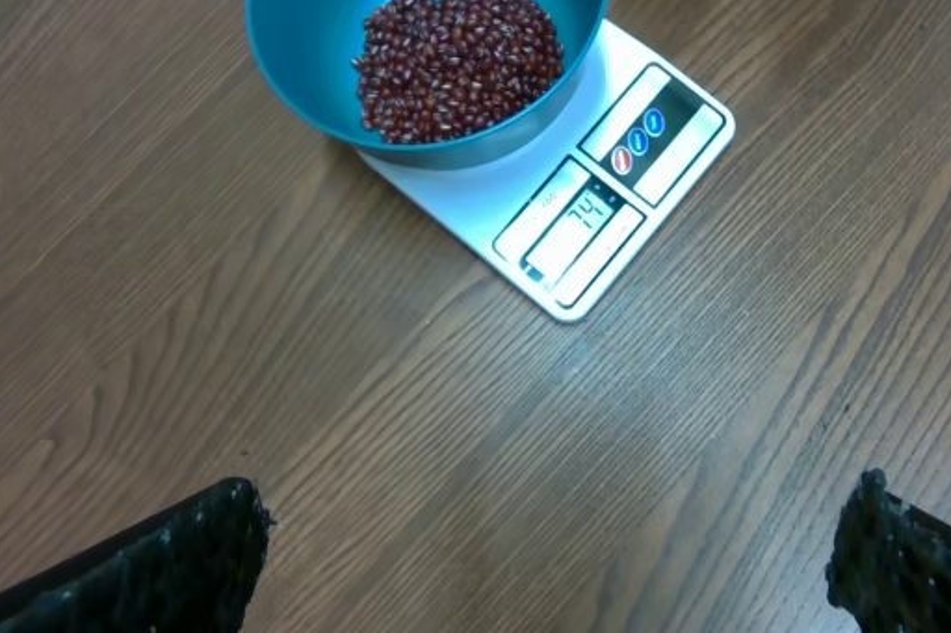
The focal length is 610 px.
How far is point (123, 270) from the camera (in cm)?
36.3
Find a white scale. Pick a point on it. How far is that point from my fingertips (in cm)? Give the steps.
Where the fingertips would meet: pixel (553, 514), depth ≈ 9.5 cm
White scale: pixel (554, 208), depth ≈ 32.8 cm
Forward = object depth - fingertip depth = 32.8 - 9.5 = 23.3 cm
Right of the fingertips ≈ -0.2 cm
Down from the fingertips ≈ -8.4 cm
Straight-line distance = √(forward² + right² + down²) = √(23.3² + (-0.2)² + (-8.4)²) = 24.8 cm
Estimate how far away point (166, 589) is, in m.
0.073
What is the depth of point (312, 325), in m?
0.346
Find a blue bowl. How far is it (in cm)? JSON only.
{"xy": [311, 0], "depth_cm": 30.6}
